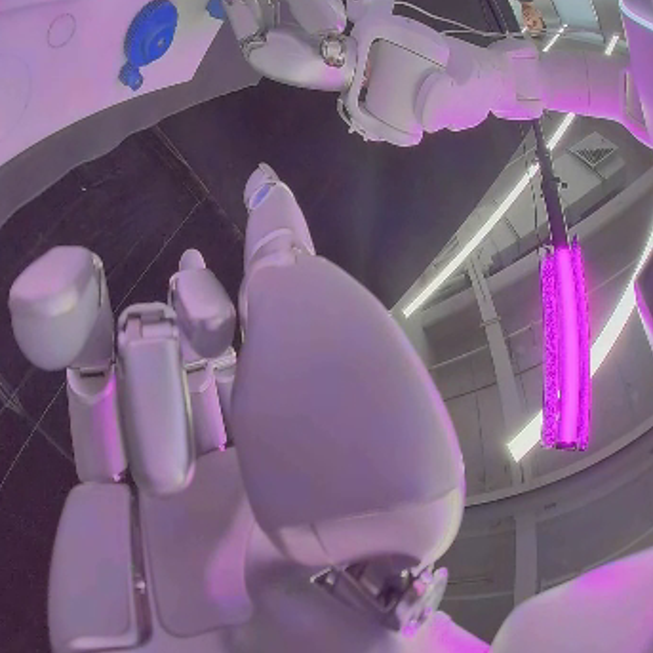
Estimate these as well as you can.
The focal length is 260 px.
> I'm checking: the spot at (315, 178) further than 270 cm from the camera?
No
